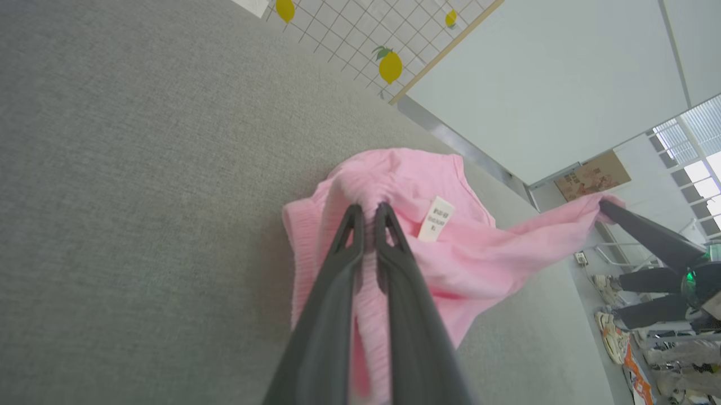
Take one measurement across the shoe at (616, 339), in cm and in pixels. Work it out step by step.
Real size ~ 29.1 cm
Endpoints: (607, 313), (624, 361)
Size in pixels = sqrt((624 - 607)**2 + (361 - 313)**2) = 51 px
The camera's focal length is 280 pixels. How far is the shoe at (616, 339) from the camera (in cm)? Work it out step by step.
Distance from the camera = focal length * real size / size in pixels = 280 * 29.1 / 51 = 159.8 cm
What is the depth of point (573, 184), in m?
2.49
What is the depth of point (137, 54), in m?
0.18
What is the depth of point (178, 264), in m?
0.14
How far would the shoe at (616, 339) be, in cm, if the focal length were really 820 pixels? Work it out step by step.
Distance from the camera = focal length * real size / size in pixels = 820 * 29.1 / 51 = 467.9 cm
